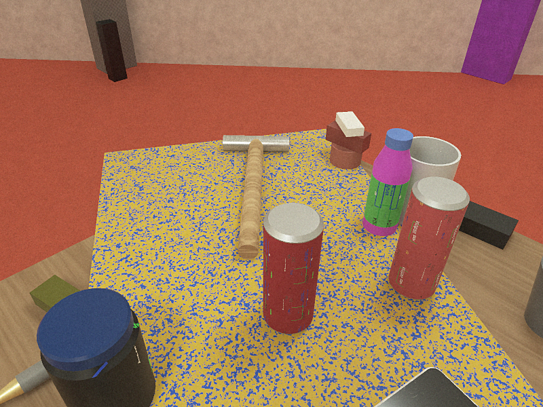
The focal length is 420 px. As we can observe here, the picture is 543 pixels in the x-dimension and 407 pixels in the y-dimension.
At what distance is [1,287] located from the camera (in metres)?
0.476

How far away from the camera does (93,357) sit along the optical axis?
0.288m

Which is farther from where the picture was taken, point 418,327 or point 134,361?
point 418,327

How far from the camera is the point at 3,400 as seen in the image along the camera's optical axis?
362 millimetres

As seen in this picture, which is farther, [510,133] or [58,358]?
[510,133]

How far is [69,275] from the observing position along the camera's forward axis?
493 mm

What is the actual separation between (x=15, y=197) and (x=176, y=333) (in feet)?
6.247

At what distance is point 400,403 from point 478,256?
0.801ft

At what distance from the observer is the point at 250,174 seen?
615 millimetres

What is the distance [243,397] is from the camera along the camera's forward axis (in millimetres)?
377

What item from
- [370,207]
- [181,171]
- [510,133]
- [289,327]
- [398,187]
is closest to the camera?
[289,327]

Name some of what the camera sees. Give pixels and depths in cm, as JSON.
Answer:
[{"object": "can", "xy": [290, 266], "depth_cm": 36.5}, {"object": "block", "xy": [349, 124], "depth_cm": 63.7}]

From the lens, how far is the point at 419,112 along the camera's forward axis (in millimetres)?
2753

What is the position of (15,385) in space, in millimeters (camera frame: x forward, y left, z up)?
(366, 222, -158)

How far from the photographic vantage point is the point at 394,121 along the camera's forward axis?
2.647 m

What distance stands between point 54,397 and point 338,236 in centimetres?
35.5

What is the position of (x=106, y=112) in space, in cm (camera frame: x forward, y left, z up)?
(268.5, 105.3, 57.7)

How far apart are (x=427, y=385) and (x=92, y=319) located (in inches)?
11.51
